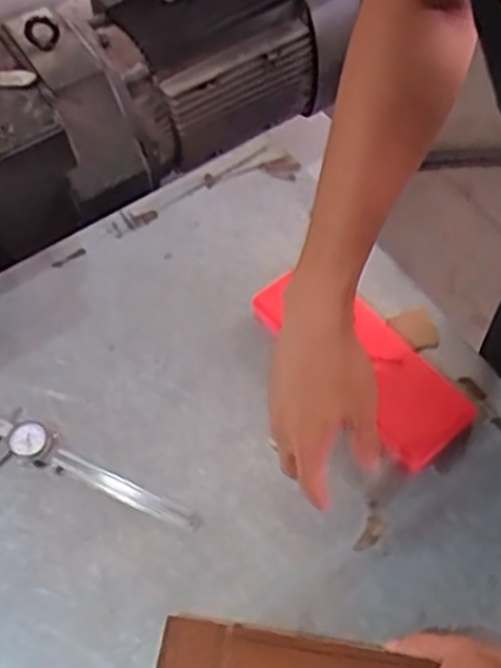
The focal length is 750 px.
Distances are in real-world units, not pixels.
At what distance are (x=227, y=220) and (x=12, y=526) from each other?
0.408 meters

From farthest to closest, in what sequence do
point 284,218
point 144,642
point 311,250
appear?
point 284,218
point 144,642
point 311,250

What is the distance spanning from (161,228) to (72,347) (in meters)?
0.177

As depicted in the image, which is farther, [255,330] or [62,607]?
[255,330]

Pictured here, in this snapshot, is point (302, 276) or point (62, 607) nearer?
point (302, 276)

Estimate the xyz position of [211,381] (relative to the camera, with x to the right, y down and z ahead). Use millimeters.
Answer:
(-41, 50, 777)

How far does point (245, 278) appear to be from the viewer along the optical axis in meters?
0.839

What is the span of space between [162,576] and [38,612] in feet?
0.386

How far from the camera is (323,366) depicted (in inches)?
21.58

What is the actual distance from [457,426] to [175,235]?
0.382 meters

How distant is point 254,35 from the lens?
0.956 m

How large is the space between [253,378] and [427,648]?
307mm

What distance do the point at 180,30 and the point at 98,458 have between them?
532mm

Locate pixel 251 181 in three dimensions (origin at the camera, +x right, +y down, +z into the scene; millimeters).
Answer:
(1, -178, 899)

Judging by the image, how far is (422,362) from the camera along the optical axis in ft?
2.473

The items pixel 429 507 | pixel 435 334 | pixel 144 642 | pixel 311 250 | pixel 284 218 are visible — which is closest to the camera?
pixel 311 250

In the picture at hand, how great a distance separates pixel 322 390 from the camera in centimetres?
55.2

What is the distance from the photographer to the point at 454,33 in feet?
1.709

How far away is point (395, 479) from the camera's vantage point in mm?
715

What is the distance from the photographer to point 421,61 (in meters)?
0.519

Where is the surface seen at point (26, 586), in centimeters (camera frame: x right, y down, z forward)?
(-20.5, 23.1, 68.1)

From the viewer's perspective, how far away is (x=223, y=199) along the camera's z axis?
892 mm

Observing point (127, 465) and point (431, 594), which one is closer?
point (431, 594)
